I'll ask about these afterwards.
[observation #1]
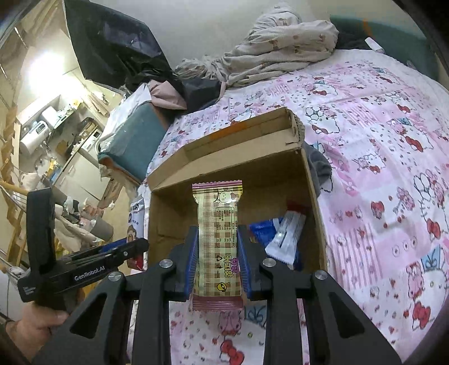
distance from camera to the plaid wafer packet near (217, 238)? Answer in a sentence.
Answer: The distance from the camera to the plaid wafer packet near (217, 238) is 0.110 metres.
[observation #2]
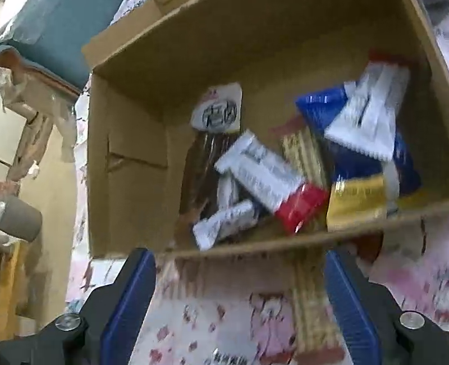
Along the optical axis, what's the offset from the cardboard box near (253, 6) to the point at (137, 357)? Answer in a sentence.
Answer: The difference in camera distance, the point at (137, 357) minus the cardboard box near (253, 6), is 0.069 metres.
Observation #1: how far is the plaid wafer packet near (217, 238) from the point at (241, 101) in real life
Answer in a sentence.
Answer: From the point at (241, 101) to the plaid wafer packet near (217, 238) it is 0.741 metres.
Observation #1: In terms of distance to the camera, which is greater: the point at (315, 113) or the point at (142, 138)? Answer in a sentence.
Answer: Of the point at (315, 113) and the point at (142, 138), the camera is farther from the point at (142, 138).
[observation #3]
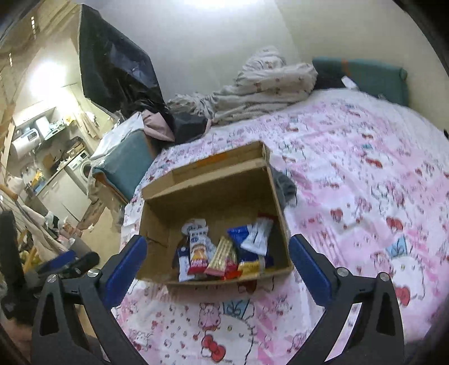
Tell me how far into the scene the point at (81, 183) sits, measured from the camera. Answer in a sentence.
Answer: Along the camera's viewing axis, the point at (81, 183) is 2.155 metres out.
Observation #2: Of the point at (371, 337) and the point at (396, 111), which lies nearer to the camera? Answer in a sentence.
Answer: Weighing the point at (371, 337) against the point at (396, 111) for camera distance, the nearer is the point at (371, 337).
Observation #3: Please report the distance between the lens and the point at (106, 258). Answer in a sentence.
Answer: Relative to the camera, the point at (106, 258) sits at a depth of 1.196 metres.
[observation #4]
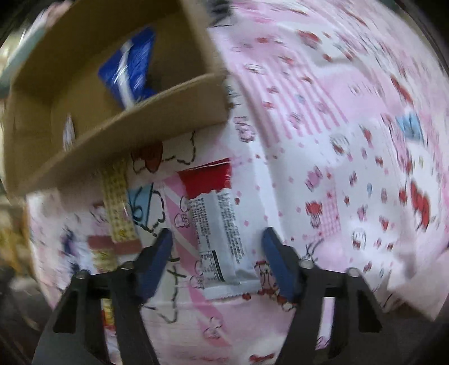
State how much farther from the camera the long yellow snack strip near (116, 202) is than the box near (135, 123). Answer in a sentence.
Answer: The long yellow snack strip near (116, 202) sits deeper in the scene than the box near (135, 123), by 0.074 metres.
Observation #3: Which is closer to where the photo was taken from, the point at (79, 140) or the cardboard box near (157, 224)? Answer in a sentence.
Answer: Comparing the point at (79, 140) with the cardboard box near (157, 224), the nearer to the camera is the cardboard box near (157, 224).
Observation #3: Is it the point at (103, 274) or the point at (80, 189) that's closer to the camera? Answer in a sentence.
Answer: In the comparison between the point at (103, 274) and the point at (80, 189), the closer to the camera is the point at (103, 274).
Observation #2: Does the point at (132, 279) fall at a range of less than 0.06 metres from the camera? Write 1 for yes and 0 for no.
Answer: 0
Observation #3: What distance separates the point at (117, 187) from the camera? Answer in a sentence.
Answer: The photo places the point at (117, 187) at a depth of 0.623 metres.
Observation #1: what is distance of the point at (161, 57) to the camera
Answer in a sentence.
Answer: From where the picture was taken, the point at (161, 57) is about 0.855 metres away.
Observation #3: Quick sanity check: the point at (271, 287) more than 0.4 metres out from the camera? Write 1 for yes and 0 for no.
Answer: 0
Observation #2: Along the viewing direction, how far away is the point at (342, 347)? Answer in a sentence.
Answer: The range from the camera to the point at (342, 347) is 0.212 metres.
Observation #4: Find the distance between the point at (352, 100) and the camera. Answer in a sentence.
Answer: The range from the camera to the point at (352, 100) is 0.111 metres.
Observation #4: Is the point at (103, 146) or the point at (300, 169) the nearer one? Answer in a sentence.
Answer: Comparing the point at (103, 146) with the point at (300, 169), the nearer to the camera is the point at (103, 146).
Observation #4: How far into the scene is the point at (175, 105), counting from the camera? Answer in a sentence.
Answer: In camera coordinates, the point at (175, 105) has a depth of 0.071 metres.
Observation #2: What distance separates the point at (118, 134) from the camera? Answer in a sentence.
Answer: The point at (118, 134) appears at a camera distance of 0.325 metres.
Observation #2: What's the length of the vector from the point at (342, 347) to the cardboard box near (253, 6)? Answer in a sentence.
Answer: Measured in 3D, the distance from the point at (342, 347) to the cardboard box near (253, 6) is 0.263 metres.
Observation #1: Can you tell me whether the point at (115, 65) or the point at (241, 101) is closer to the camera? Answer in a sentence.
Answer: The nearer to the camera, of the point at (115, 65) and the point at (241, 101), is the point at (241, 101).
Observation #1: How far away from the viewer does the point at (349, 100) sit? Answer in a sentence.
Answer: Judging by eye, the point at (349, 100) is 0.354 metres from the camera.
